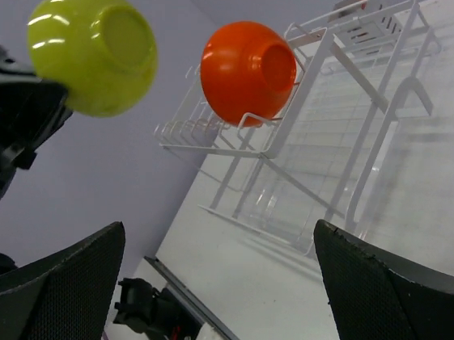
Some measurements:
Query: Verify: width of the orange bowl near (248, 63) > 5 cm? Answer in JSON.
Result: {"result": true}
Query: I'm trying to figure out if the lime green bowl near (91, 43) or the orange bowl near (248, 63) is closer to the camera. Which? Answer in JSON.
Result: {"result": "lime green bowl"}
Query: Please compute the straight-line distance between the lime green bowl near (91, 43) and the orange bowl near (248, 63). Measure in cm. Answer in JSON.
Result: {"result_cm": 13.7}
